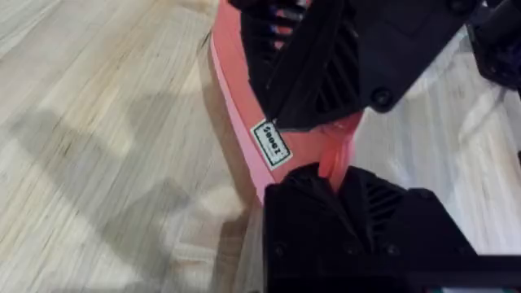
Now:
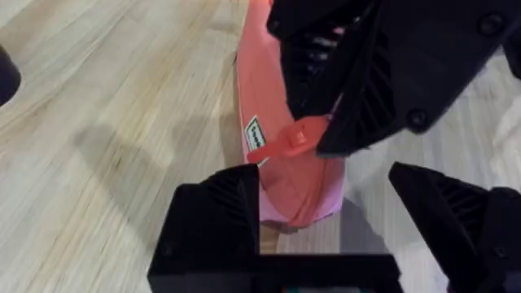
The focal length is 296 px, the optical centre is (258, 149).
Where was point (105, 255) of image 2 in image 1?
[47, 252]
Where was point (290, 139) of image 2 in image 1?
moved
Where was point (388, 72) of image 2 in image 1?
moved
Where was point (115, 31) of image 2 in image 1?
[68, 0]
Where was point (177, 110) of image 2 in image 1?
[138, 92]
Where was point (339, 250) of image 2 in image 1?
hidden
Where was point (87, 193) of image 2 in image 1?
[28, 182]
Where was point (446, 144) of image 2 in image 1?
[416, 138]
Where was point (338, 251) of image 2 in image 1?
hidden
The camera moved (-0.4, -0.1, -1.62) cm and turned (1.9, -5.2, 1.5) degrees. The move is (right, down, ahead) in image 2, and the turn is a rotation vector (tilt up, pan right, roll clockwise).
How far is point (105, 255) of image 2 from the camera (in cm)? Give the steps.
Match in image 1: (47, 252)
Lens distortion: small
Corrected for the turn = (47, 252) rotated by (-1.9, 5.2, -1.5) degrees = (86, 262)
Parallax in x = 86 - 105 = -19 px
Pixels from centre = 86 - 258 = -172 px
Depth = (focal length * move right - pixels from centre * move ahead) / parallax = (296 * (-0.4) - (-172) * (-1.62)) / (-19) = (-118.4 - 278.64) / (-19) = -397.04 / (-19) = 20.9 cm
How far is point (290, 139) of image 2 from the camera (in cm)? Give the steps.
Match in image 1: it moved, so can't triangulate
Estimated depth: about 17.1 cm
